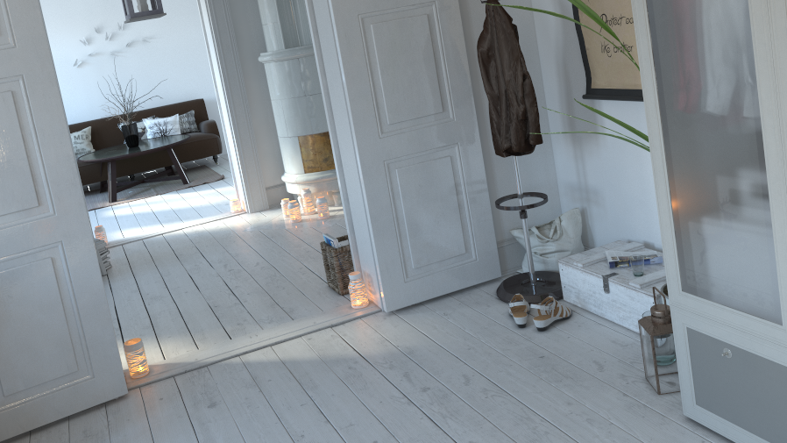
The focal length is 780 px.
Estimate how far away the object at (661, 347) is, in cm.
274.8
